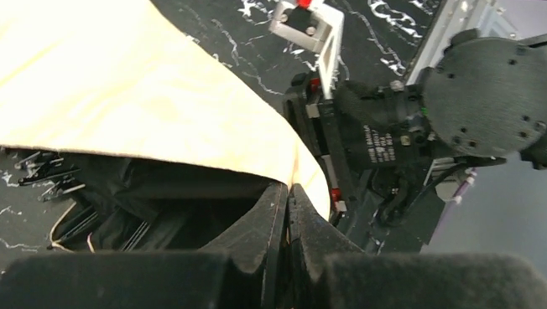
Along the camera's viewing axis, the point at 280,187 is 13.0 centimeters out.
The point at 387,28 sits 47.8 centimeters from the camera.
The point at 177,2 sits 38.5 centimeters from the camera.
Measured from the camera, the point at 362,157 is 25.4 centimeters away.
